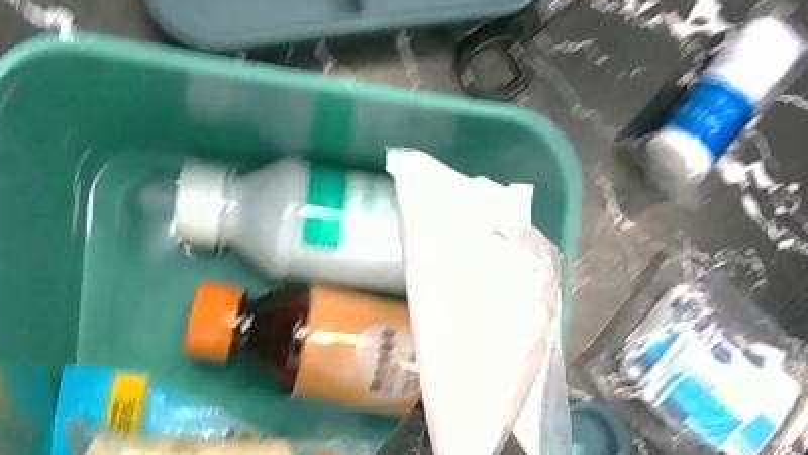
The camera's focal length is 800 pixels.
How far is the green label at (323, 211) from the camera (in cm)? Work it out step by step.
True size: about 3.1 cm
Endpoints: (320, 248), (329, 166)
Size in pixels = sqrt((329 - 320)^2 + (248 - 166)^2) = 82 px
Depth = focal length * true size / size in pixels = 800 * 3.1 / 82 = 30.2 cm
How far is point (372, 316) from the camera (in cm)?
29.7
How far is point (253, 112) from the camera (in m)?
0.23
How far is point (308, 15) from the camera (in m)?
0.32
